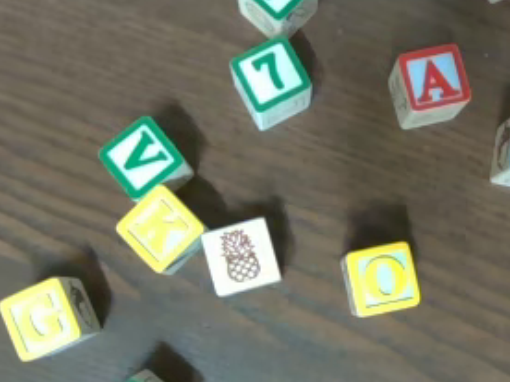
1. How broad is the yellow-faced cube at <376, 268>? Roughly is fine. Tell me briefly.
0.03 m, roughly.
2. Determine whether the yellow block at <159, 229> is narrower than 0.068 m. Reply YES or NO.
YES
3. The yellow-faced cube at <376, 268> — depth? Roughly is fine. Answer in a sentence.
That's 0.27 m.
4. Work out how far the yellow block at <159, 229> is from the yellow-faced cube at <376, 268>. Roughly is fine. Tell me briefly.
About 0.10 m, straight-line.
